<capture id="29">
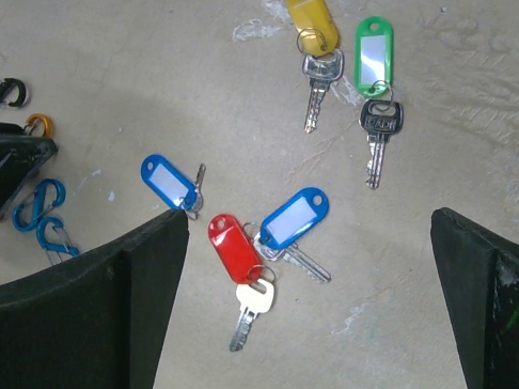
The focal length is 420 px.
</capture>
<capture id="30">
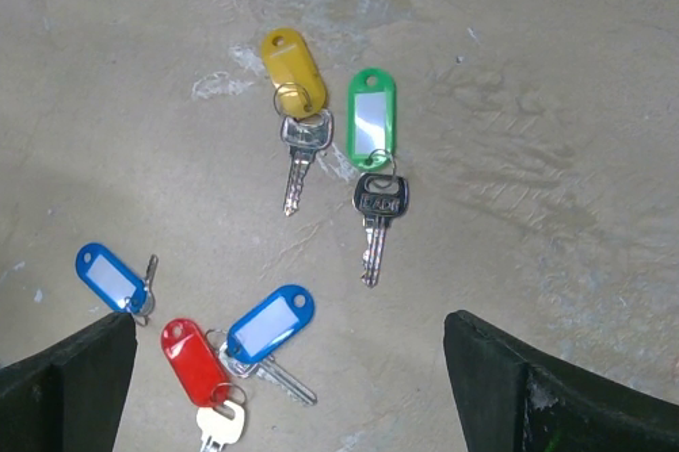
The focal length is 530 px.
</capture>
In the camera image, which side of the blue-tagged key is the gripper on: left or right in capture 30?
Right

